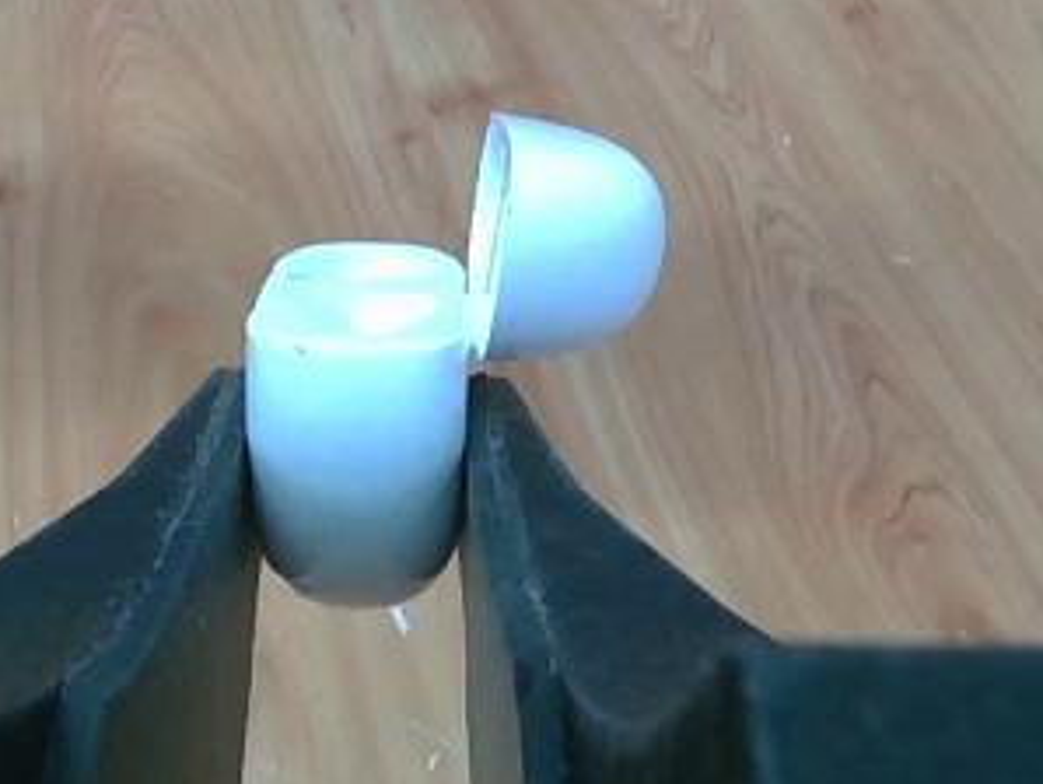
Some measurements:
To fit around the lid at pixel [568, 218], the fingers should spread 2cm.
